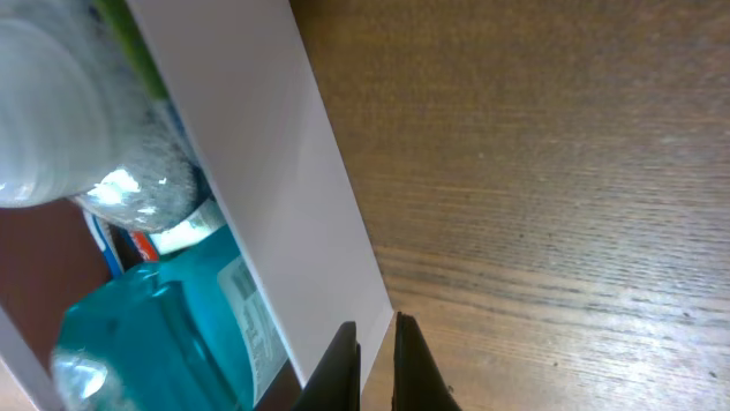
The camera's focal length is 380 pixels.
Q1. farther from camera: pixel <582, 385> than pixel <449, 94>? Return a boolean.
A1. True

Q2. Not the pixel distance, the real one: how far is pixel <353, 281> from pixel <632, 253>? Tell me briefly.
A2. Around 0.128m.

Q3. For this image, is pixel <353, 281> less than 0.098m away from the camera? Return a boolean.
A3. False

Q4. How far away from the viewer does pixel <419, 124> sit? Tell me briefly.
A4. That's 0.177m.

Q5. Tell me the distance from the viewpoint to pixel <632, 253>. Tell me briefly.
A5. About 0.168m from the camera.

